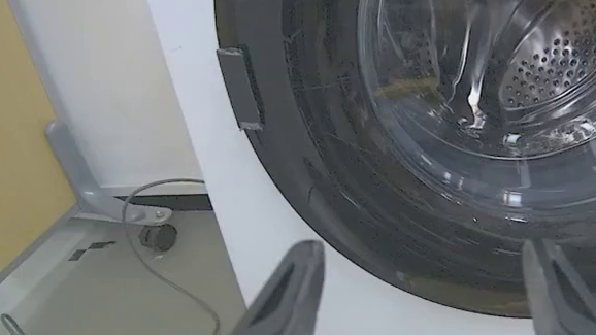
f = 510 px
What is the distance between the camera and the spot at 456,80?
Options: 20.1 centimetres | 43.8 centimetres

43.8 centimetres

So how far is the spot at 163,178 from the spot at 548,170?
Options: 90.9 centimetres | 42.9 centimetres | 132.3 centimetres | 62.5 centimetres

90.9 centimetres

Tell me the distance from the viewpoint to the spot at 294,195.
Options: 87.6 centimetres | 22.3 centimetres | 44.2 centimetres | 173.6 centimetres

44.2 centimetres

